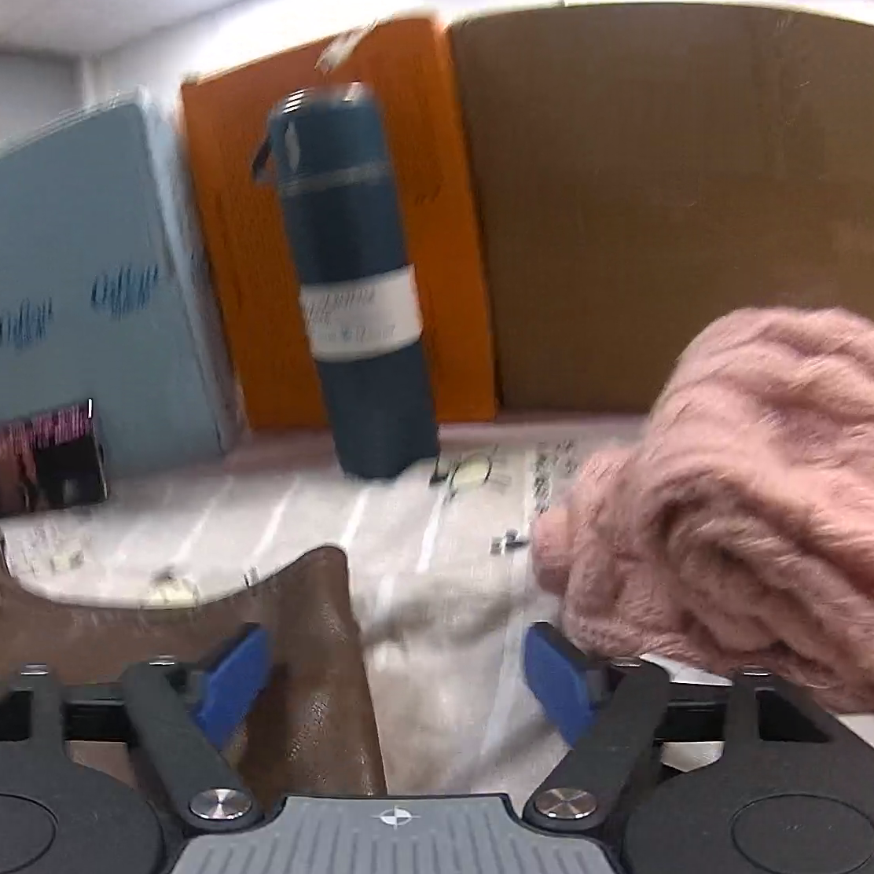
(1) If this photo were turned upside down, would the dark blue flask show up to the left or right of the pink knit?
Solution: Right.
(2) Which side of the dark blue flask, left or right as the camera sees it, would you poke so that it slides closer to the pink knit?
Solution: Left.
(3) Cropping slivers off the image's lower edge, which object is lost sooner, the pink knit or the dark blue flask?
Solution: The pink knit.
